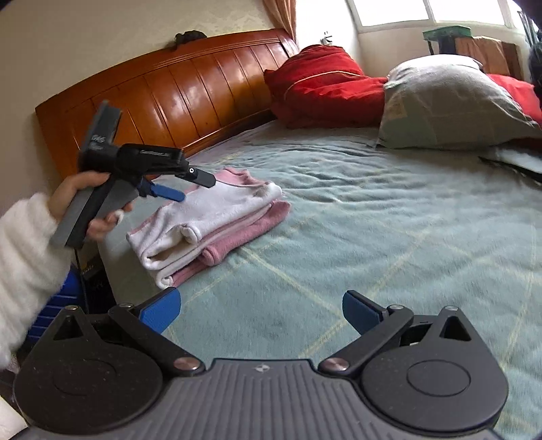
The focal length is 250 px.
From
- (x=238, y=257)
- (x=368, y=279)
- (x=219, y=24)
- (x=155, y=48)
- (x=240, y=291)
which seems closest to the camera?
(x=368, y=279)

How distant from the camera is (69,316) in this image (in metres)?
0.069

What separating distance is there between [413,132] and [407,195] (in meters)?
0.276

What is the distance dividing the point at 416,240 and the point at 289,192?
10.25 inches

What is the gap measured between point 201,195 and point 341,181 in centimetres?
26.4

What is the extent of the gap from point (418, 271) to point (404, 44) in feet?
8.415

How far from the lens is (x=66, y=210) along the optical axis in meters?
0.233

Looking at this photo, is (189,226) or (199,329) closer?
(199,329)

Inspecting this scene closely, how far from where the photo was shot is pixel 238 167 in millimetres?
739

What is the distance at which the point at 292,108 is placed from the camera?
3.039 feet

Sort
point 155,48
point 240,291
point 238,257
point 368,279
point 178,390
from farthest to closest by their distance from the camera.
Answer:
point 155,48 > point 238,257 > point 240,291 > point 368,279 > point 178,390

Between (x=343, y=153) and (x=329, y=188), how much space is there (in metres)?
0.209

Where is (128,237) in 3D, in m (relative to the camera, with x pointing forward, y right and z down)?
(0.428, -0.252, 0.008)

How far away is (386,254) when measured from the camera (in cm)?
27.0

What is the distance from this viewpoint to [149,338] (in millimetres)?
67

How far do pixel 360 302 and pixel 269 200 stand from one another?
0.913ft

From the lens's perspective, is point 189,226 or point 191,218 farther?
point 191,218

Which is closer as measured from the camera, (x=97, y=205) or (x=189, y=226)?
(x=97, y=205)

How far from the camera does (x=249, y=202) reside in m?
0.368

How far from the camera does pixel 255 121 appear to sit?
3.914 ft

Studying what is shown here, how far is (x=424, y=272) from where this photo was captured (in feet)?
0.757

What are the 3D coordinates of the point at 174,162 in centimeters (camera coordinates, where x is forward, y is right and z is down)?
(25.7, -9.7, -7.7)

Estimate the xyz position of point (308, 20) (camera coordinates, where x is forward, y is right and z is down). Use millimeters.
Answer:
(1218, 306, -1414)
